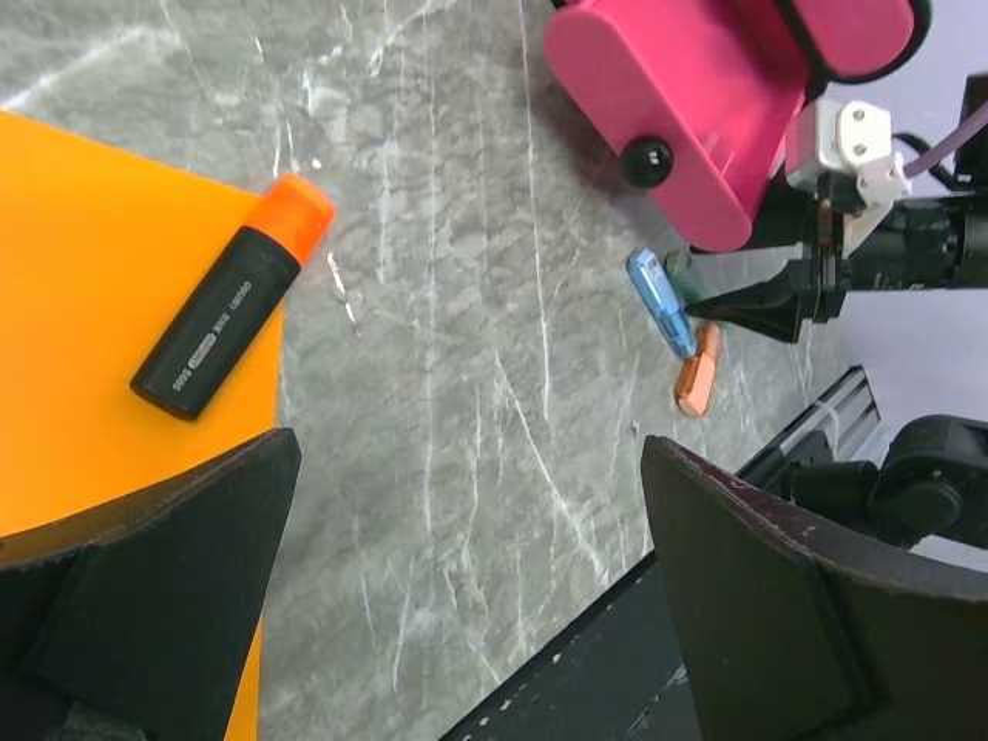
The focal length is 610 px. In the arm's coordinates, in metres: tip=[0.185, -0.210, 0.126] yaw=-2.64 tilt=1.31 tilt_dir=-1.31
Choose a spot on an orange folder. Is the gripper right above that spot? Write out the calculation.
Orange folder: pixel (111, 235)
Where the gripper would land: (276, 490)
Error right in the image ≈ -0.073 m
Error up in the image ≈ 0.080 m
Image right, in the arm's axes = (cos(yaw), sin(yaw)) = (cos(-2.64), sin(-2.64)) = (-0.877, -0.481)
Image up, in the arm's axes = (-sin(yaw), cos(yaw)) = (0.481, -0.877)
Move = error right × image right + error up × image up = -0.073 × (-0.877, -0.481) + 0.080 × (0.481, -0.877) = (0.103, -0.035) m
Goal = tip + move = (0.185, -0.210) + (0.103, -0.035) = (0.288, -0.245) m
Length of the move = √(0.103² + (-0.035)²) = 0.109 m
Lined up (within 0.02 m)? 0.109 ≥ 0.02, so no
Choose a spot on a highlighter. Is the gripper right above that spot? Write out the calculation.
Highlighter: pixel (213, 328)
Where the gripper would land: (276, 490)
Error right in the image ≈ -0.037 m
Error up in the image ≈ 0.051 m
Image right, in the arm's axes = (cos(yaw), sin(yaw)) = (cos(-2.64), sin(-2.64)) = (-0.877, -0.481)
Image up, in the arm's axes = (-sin(yaw), cos(yaw)) = (0.481, -0.877)
Move = error right × image right + error up × image up = -0.037 × (-0.877, -0.481) + 0.051 × (0.481, -0.877) = (0.057, -0.027) m
Goal = tip + move = (0.185, -0.210) + (0.057, -0.027) = (0.242, -0.237) m
Length of the move = √(0.057² + (-0.027)²) = 0.063 m
Lined up (within 0.02 m)? 0.063 ≥ 0.02, so no
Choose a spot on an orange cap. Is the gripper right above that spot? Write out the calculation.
Orange cap: pixel (294, 215)
Where the gripper would land: (276, 490)
Error right in the image ≈ -0.017 m (measured parallel to the ground, though from here the point appears right of the landing spot)
Error up in the image ≈ 0.105 m
Image right, in the arm's axes = (cos(yaw), sin(yaw)) = (cos(-2.64), sin(-2.64)) = (-0.877, -0.481)
Image up, in the arm's axes = (-sin(yaw), cos(yaw)) = (0.481, -0.877)
Move = error right × image right + error up × image up = -0.017 × (-0.877, -0.481) + 0.105 × (0.481, -0.877) = (0.065, -0.084) m
Goal = tip + move = (0.185, -0.210) + (0.065, -0.084) = (0.250, -0.294) m
Length of the move = √(0.065² + (-0.084)²) = 0.106 m
Lined up (within 0.02 m)? 0.106 ≥ 0.02, so no
